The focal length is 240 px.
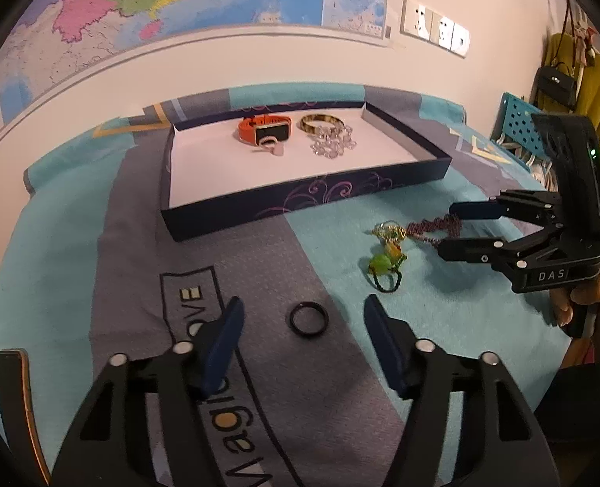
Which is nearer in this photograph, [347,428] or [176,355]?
[176,355]

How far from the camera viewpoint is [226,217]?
0.548 feet

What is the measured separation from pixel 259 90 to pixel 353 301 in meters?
0.351

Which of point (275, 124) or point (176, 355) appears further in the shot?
point (275, 124)

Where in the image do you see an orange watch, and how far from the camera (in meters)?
(264, 129), 0.244 meters

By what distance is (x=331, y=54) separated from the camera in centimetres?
32.2

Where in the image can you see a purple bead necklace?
[433,226]

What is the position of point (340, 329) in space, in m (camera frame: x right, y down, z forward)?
(0.023, 0.050, 0.130)

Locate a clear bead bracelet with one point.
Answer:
(332, 142)

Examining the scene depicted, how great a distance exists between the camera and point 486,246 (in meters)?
0.126

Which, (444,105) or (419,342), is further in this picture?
(444,105)

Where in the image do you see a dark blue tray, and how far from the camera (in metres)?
(309, 196), 0.184 metres

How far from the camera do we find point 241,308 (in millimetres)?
110

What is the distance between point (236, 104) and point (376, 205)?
279 millimetres

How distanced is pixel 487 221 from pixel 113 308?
13.75 inches

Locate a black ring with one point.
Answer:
[309, 319]

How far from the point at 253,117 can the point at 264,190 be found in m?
0.177

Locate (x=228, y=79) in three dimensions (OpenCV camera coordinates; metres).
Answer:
(-0.116, -0.263, 0.305)

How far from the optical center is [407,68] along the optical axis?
37.7 centimetres

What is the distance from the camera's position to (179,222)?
0.152m

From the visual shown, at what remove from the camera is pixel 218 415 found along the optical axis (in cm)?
9.2

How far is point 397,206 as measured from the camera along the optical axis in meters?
0.204

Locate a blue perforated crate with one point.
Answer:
(523,124)
